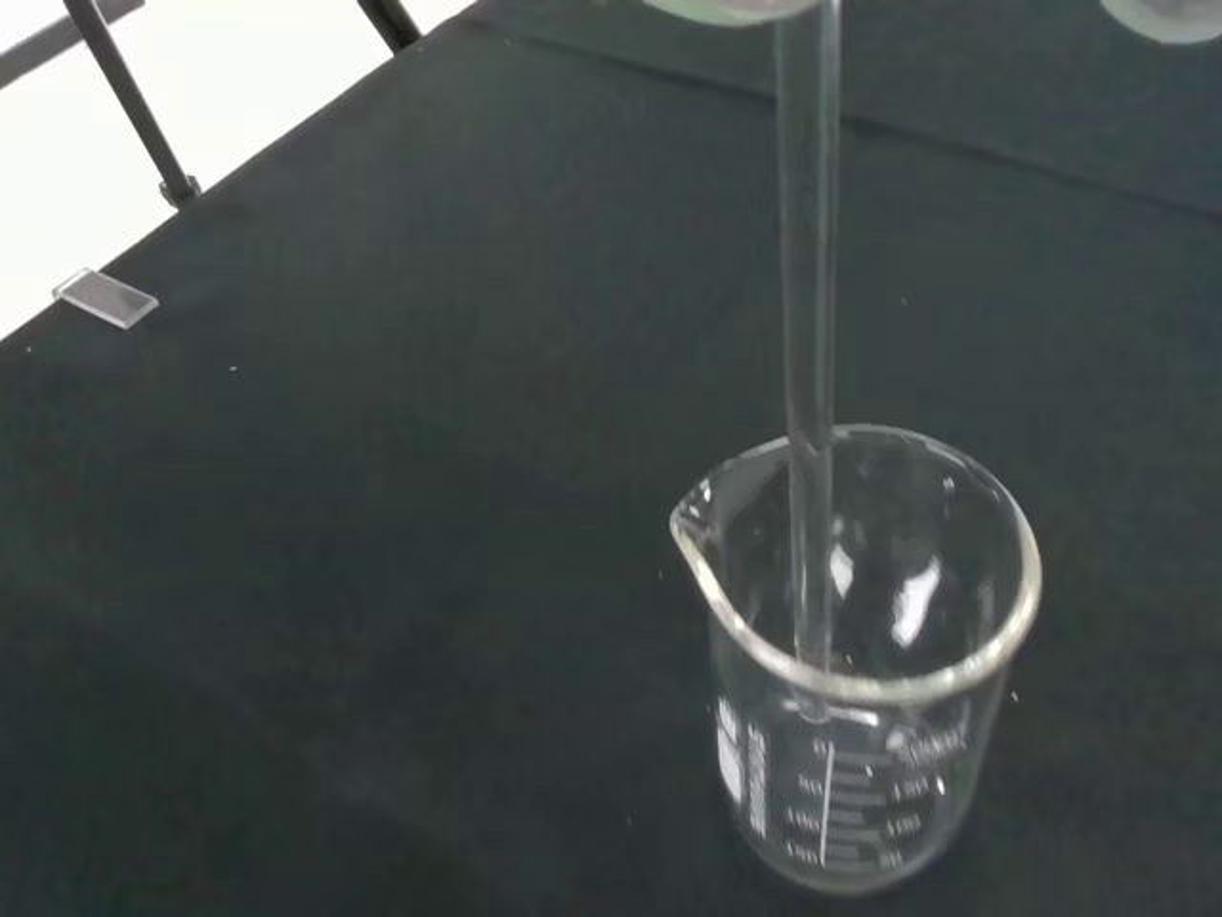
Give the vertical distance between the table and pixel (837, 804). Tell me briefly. Its height is 4.9 cm.
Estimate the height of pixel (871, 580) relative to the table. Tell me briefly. It's 5.9 cm up.
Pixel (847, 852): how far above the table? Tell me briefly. It's 2.6 cm up.
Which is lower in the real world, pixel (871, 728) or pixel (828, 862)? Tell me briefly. Pixel (828, 862) is lower.
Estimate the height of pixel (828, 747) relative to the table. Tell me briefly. It's 7.1 cm up.
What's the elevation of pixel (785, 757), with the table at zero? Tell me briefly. It's 6.0 cm up.
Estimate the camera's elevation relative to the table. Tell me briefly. The camera is at 28.4 cm.
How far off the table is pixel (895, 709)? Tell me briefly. Its height is 8.6 cm.
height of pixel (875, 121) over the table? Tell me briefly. Its height is 0.0 cm.
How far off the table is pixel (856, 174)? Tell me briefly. Its height is 0.0 cm.
